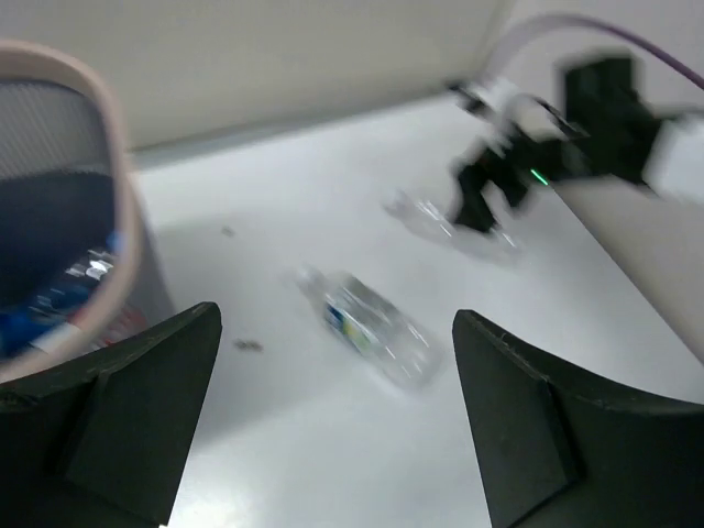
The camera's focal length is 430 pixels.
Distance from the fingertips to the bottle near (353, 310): 34 cm.
